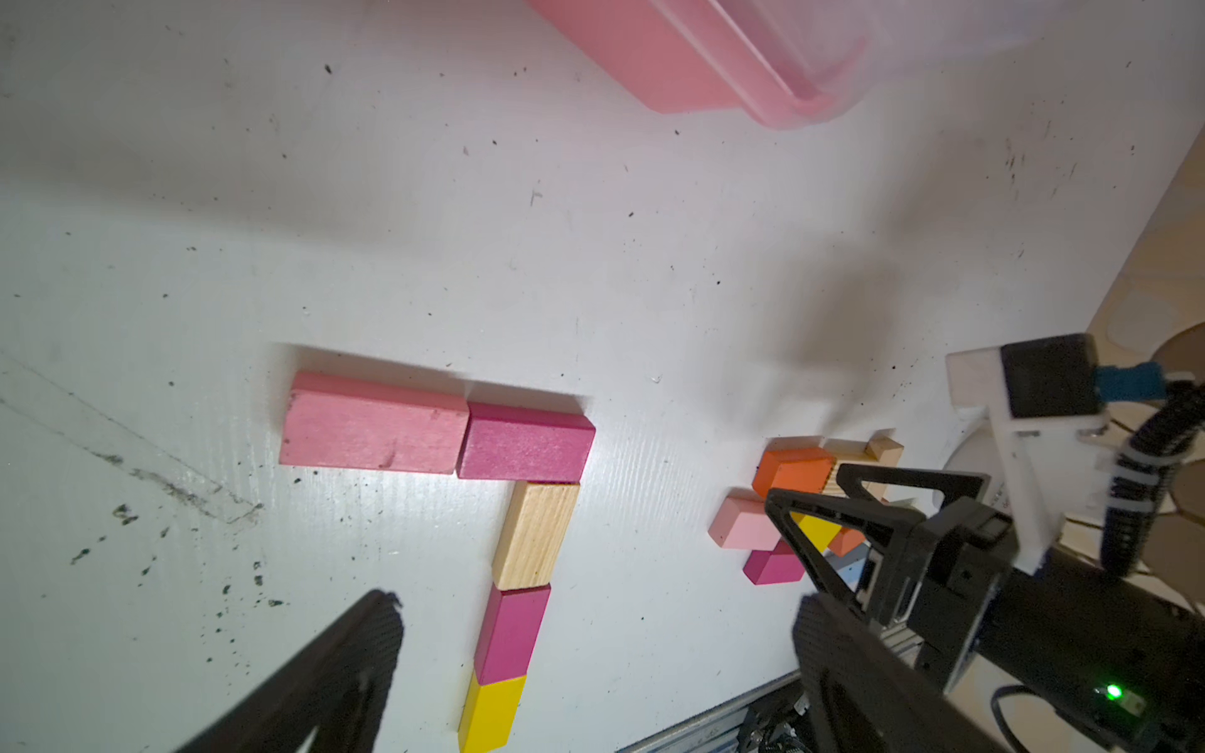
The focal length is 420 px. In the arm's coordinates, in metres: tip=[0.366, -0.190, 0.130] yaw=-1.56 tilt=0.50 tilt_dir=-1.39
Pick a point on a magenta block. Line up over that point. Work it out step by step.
Magenta block: at (521, 443)
Spot straight below the gripper: (487, 420)
Gap right in the image ≈ 0.013 m
Gap up in the image ≈ -0.014 m
Image right, in the arm's axes = (cos(yaw), sin(yaw)) = (cos(-1.56), sin(-1.56)) = (0.011, -1.000)
Image up, in the arm's axes = (-sin(yaw), cos(yaw)) = (1.000, 0.011)
Move = gap right × image right + gap up × image up = 0.013 × (0.011, -1.000) + (-0.014) × (1.000, 0.011) = (-0.014, -0.013) m
New position = tip + move = (0.366, -0.190) + (-0.014, -0.013) = (0.352, -0.203) m
Length of the move = √((-0.014)² + (-0.013)²) = 0.019 m
Lined up to begin with (within 0.02 m)? 0.019 < 0.02, so yes
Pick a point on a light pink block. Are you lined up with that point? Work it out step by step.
Light pink block: at (742, 526)
Spot straight below the gripper: (487, 420)
Gap right in the image ≈ 0.163 m
Gap up in the image ≈ -0.118 m
Image right, in the arm's axes = (cos(yaw), sin(yaw)) = (cos(-1.56), sin(-1.56)) = (0.011, -1.000)
Image up, in the arm's axes = (-sin(yaw), cos(yaw)) = (1.000, 0.011)
Move = gap right × image right + gap up × image up = 0.163 × (0.011, -1.000) + (-0.118) × (1.000, 0.011) = (-0.116, -0.164) m
New position = tip + move = (0.366, -0.190) + (-0.116, -0.164) = (0.250, -0.354) m
Length of the move = √((-0.116)² + (-0.164)²) = 0.201 m
Lined up (within 0.02 m)? 0.201 ≥ 0.02, so no
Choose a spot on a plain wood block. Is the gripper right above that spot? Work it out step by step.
Plain wood block: at (541, 503)
Spot straight below the gripper: (487, 420)
Gap right in the image ≈ 0.021 m
Gap up in the image ≈ -0.050 m
Image right, in the arm's axes = (cos(yaw), sin(yaw)) = (cos(-1.56), sin(-1.56)) = (0.011, -1.000)
Image up, in the arm's axes = (-sin(yaw), cos(yaw)) = (1.000, 0.011)
Move = gap right × image right + gap up × image up = 0.021 × (0.011, -1.000) + (-0.050) × (1.000, 0.011) = (-0.050, -0.022) m
New position = tip + move = (0.366, -0.190) + (-0.050, -0.022) = (0.316, -0.212) m
Length of the move = √((-0.050)² + (-0.022)²) = 0.055 m
Lined up (within 0.02 m)? 0.055 ≥ 0.02, so no
